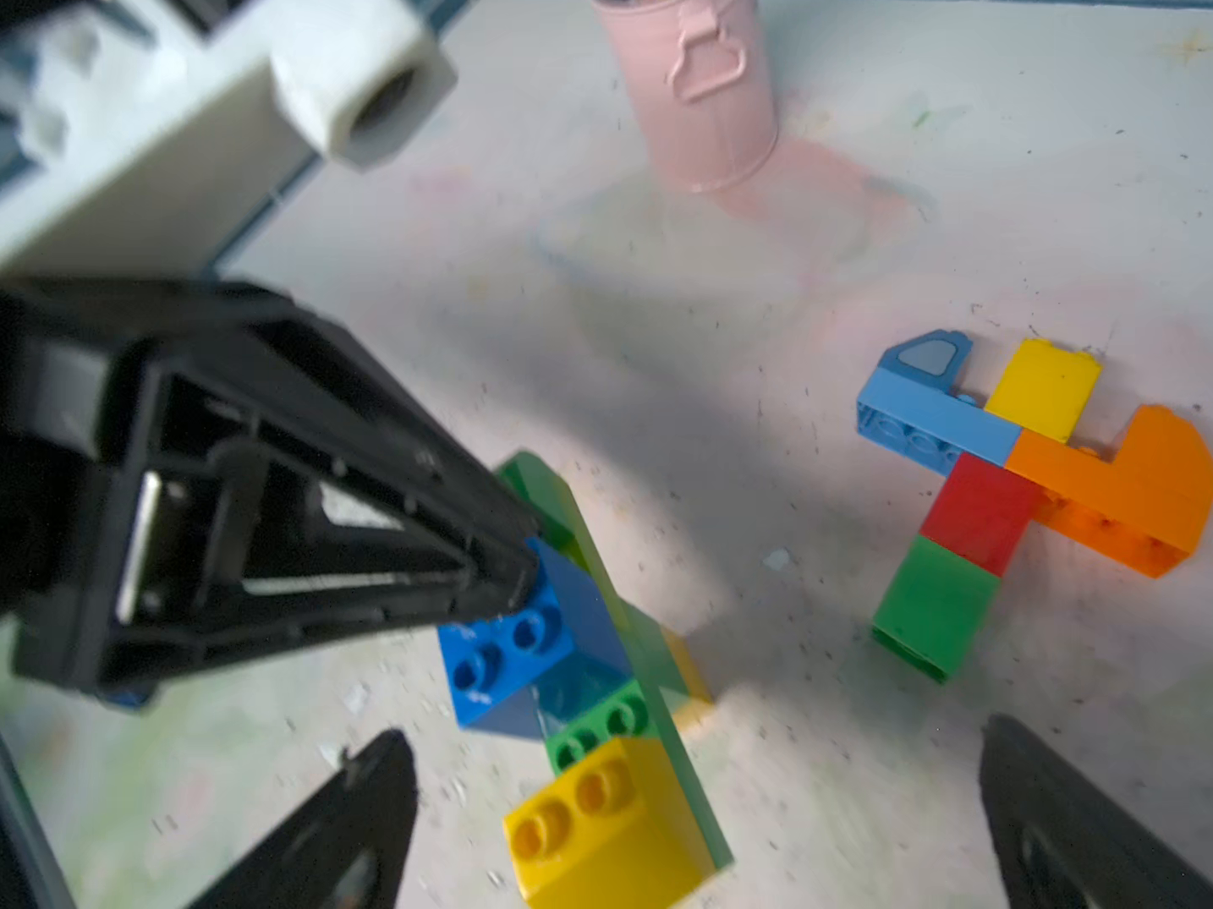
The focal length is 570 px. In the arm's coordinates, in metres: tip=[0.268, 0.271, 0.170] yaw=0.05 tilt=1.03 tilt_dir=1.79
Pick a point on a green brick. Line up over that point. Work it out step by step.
Green brick: at (937, 600)
Spot straight below the gripper: (794, 774)
Offset right in the picture ≈ 0.062 m
Offset up in the picture ≈ 0.051 m
Picture right, in the arm's axes = (cos(yaw), sin(yaw)) = (cos(0.05), sin(0.05)) = (0.999, 0.050)
Picture up, in the arm's axes = (-sin(yaw), cos(yaw)) = (-0.050, 0.999)
Move = offset right × picture right + offset up × picture up = 0.062 × (0.999, 0.050) + 0.051 × (-0.050, 0.999) = (0.059, 0.054) m
Target = tip + move = (0.268, 0.271) + (0.059, 0.054) = (0.327, 0.325) m
Length of the move = √(0.059² + 0.054²) = 0.080 m
Already lined up (within 0.02 m)? 0.080 ≥ 0.02, so no
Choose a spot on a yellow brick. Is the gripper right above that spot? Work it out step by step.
Yellow brick: at (604, 840)
Spot straight below the gripper: (794, 774)
Offset right in the picture ≈ -0.025 m
Offset up in the picture ≈ -0.014 m
Picture right, in the arm's axes = (cos(yaw), sin(yaw)) = (cos(0.05), sin(0.05)) = (0.999, 0.050)
Picture up, in the arm's axes = (-sin(yaw), cos(yaw)) = (-0.050, 0.999)
Move = offset right × picture right + offset up × picture up = -0.025 × (0.999, 0.050) + (-0.014) × (-0.050, 0.999) = (-0.024, -0.015) m
Target = tip + move = (0.268, 0.271) + (-0.024, -0.015) = (0.244, 0.256) m
Length of the move = √((-0.024)² + (-0.015)²) = 0.028 m
Lined up (within 0.02 m)? 0.028 ≥ 0.02, so no
